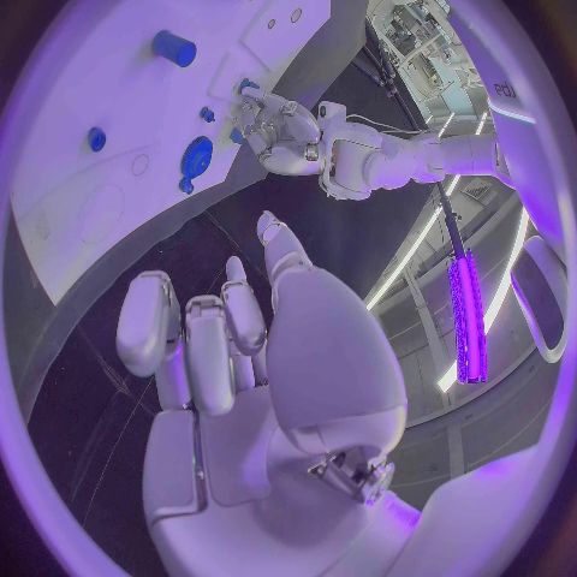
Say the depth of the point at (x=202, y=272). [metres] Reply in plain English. Estimated at 0.830 m.
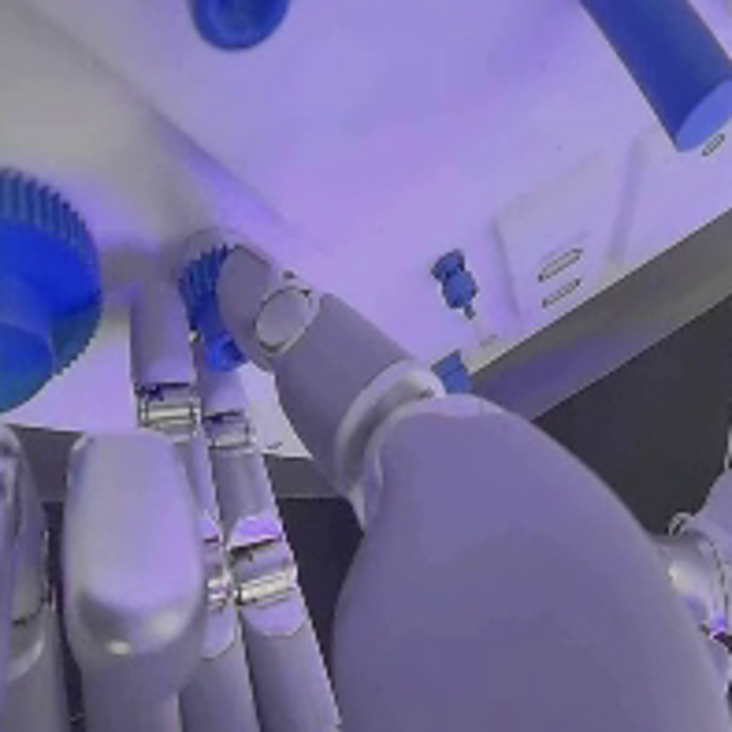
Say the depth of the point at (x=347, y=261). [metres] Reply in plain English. Estimated at 0.169 m.
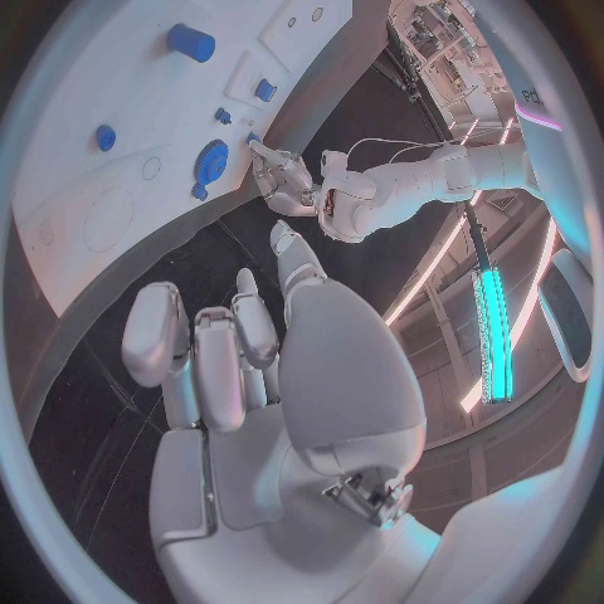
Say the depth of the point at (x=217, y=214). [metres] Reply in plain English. Estimated at 0.374 m.
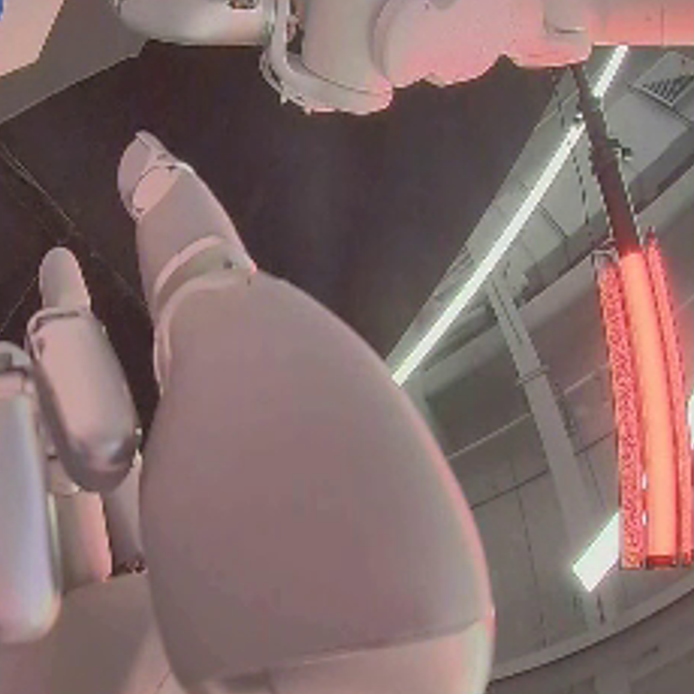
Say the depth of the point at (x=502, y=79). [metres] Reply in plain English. Estimated at 1.310 m.
